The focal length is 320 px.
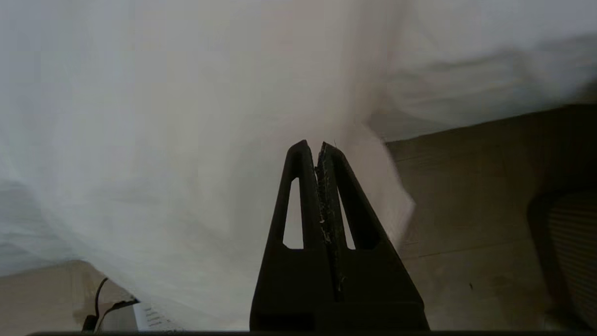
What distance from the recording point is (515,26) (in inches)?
8.41

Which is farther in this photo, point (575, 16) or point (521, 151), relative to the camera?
point (521, 151)

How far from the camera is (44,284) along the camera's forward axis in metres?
0.954

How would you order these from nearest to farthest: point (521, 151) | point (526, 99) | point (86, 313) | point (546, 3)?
1. point (546, 3)
2. point (526, 99)
3. point (521, 151)
4. point (86, 313)

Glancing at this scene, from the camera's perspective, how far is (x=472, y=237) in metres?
0.783

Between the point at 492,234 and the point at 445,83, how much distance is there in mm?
664

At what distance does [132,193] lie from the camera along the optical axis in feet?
0.705

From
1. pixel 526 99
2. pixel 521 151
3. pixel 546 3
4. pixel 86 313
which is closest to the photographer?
pixel 546 3

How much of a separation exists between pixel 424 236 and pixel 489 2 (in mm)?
685

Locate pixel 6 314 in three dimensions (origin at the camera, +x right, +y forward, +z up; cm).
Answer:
(-92.7, 98.1, -46.6)

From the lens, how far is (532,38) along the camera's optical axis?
0.707ft

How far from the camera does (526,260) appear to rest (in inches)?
29.14

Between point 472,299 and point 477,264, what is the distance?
3.59 inches

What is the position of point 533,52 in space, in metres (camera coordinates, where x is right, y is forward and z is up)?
(0.165, 0.221, 0.081)

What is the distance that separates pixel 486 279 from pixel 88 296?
43.09 inches

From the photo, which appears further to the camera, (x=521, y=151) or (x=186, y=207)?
(x=521, y=151)

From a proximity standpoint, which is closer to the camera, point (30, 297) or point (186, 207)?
point (186, 207)

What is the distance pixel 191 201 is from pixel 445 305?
0.801 meters

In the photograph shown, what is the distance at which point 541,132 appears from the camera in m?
0.711

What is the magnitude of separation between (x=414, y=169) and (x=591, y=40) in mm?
577

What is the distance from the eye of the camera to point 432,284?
80.5 cm

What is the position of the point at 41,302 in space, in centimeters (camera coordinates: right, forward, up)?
(-79.4, 95.4, -41.5)

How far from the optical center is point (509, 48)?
0.220m
